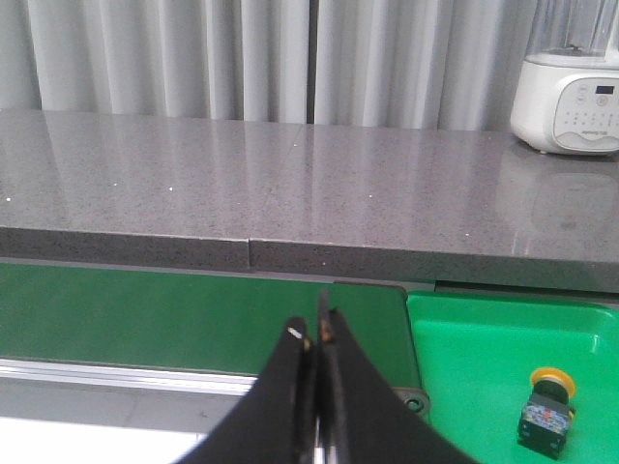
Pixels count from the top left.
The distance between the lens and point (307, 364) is 9.2cm.
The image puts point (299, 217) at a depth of 62.5cm.
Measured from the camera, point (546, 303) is 56.1cm away.
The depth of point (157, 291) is 49.8cm.
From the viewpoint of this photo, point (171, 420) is 43.7cm away.
